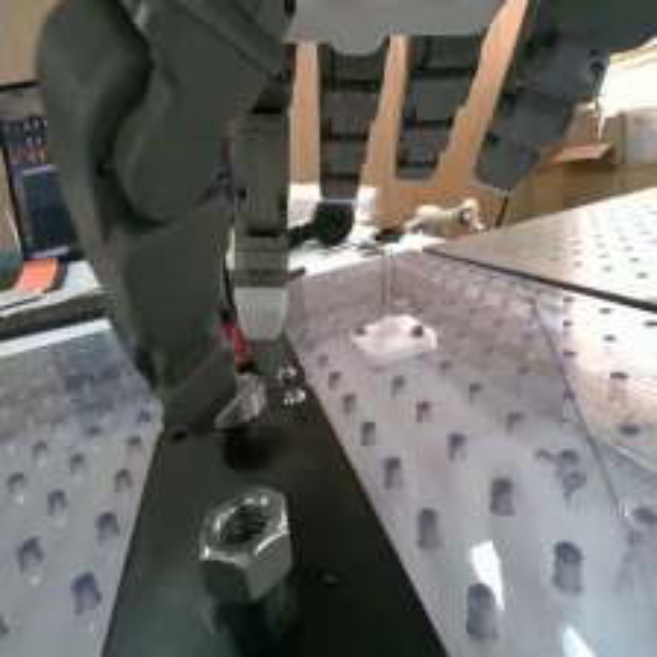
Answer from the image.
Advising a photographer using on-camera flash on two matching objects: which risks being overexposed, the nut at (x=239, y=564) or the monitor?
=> the nut
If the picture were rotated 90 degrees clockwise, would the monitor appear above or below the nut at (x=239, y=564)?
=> above
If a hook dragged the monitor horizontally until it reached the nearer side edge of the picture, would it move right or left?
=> left
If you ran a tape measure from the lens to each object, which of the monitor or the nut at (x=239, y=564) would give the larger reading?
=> the monitor
